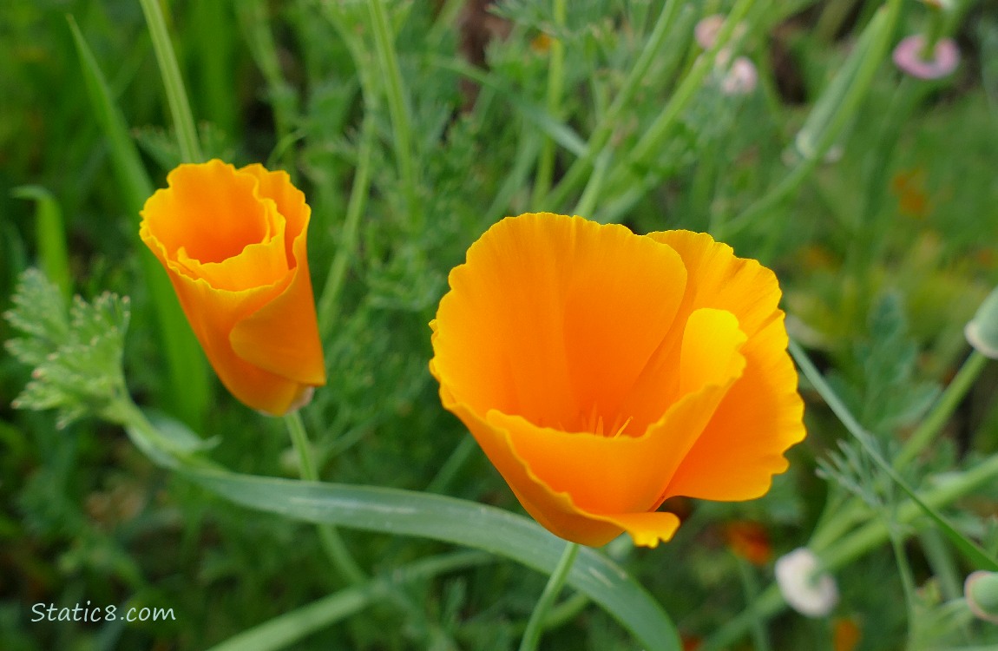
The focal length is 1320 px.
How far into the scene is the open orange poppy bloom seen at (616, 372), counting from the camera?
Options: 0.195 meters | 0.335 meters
0.195 meters

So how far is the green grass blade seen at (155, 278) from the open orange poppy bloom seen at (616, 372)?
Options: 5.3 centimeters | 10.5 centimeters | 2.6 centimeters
10.5 centimeters

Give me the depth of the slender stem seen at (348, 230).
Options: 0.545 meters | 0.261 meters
0.261 meters

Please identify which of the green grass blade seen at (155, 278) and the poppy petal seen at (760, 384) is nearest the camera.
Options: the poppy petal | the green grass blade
the poppy petal

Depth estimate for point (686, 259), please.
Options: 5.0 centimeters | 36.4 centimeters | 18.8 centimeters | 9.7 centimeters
18.8 centimeters

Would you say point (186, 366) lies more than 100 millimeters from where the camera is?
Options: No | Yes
Yes

